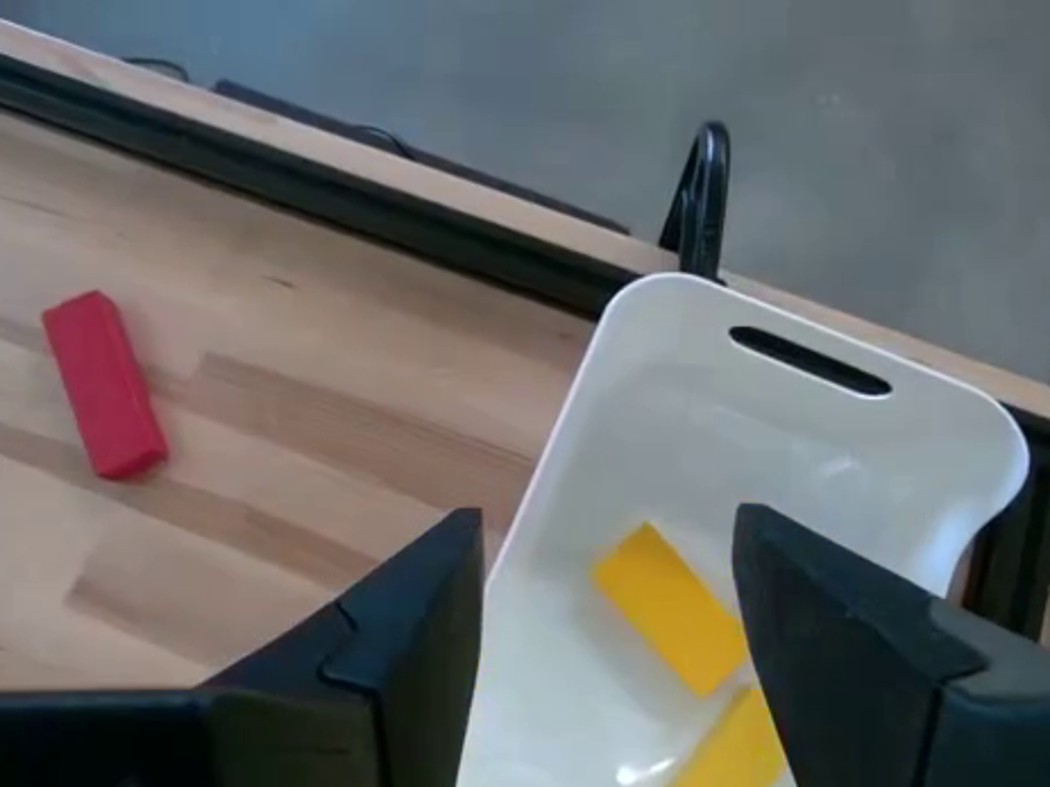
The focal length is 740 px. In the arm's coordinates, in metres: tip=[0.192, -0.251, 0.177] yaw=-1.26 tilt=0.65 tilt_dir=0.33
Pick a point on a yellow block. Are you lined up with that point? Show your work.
Yellow block: pixel (647, 579)
Spot straight below the gripper: (577, 594)
Gap right in the image ≈ 0.027 m
Gap up in the image ≈ 0.005 m
Image right, in the arm's axes = (cos(yaw), sin(yaw)) = (cos(-1.26), sin(-1.26)) = (0.306, -0.952)
Image up, in the arm's axes = (-sin(yaw), cos(yaw)) = (0.952, 0.306)
Move = gap right · image right + gap up · image up = 0.027 · (0.306, -0.952) + 0.005 · (0.952, 0.306) = (0.013, -0.024) m
Target = tip + move = (0.192, -0.251) + (0.013, -0.024) = (0.205, -0.275) m
Length of the move = √(0.013² + (-0.024)²) = 0.027 m
Lined up (within 0.02 m)? 0.027 ≥ 0.02, so no
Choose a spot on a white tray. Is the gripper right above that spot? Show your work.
White tray: pixel (701, 429)
Spot straight below the gripper: (577, 594)
Gap right in the image ≈ 0.053 m
Gap up in the image ≈ 0.068 m
Image right, in the arm's axes = (cos(yaw), sin(yaw)) = (cos(-1.26), sin(-1.26)) = (0.306, -0.952)
Image up, in the arm's axes = (-sin(yaw), cos(yaw)) = (0.952, 0.306)
Move = gap right · image right + gap up · image up = 0.053 · (0.306, -0.952) + 0.068 · (0.952, 0.306) = (0.081, -0.030) m
Target = tip + move = (0.192, -0.251) + (0.081, -0.030) = (0.273, -0.281) m
Length of the move = √(0.081² + (-0.030)²) = 0.086 m
Lined up (within 0.02 m)? 0.086 ≥ 0.02, so no
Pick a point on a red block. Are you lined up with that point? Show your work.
Red block: pixel (91, 350)
Spot straight below the gripper: (577, 594)
Gap right in the image ≈ -0.200 m
Gap up in the image ≈ 0.095 m
Image right, in the arm's axes = (cos(yaw), sin(yaw)) = (cos(-1.26), sin(-1.26)) = (0.306, -0.952)
Image up, in the arm's axes = (-sin(yaw), cos(yaw)) = (0.952, 0.306)
Move = gap right · image right + gap up · image up = -0.200 · (0.306, -0.952) + 0.095 · (0.952, 0.306) = (0.029, 0.219) m
Target = tip + move = (0.192, -0.251) + (0.029, 0.219) = (0.221, -0.032) m
Length of the move = √(0.029² + 0.219²) = 0.221 m
Lined up (within 0.02 m)? 0.221 ≥ 0.02, so no
